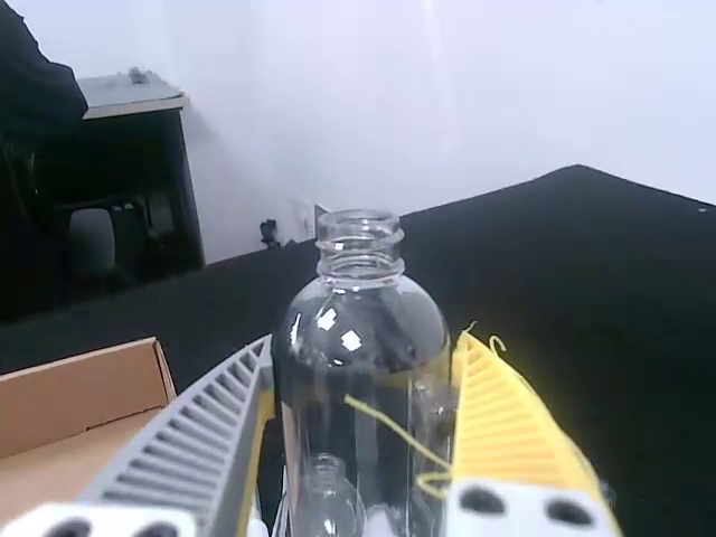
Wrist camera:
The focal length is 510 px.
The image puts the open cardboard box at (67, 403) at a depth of 29.8 cm.
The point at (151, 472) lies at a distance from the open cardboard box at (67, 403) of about 25.5 cm.
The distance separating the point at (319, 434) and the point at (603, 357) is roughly 34.9 cm.
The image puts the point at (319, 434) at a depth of 11.6 cm.
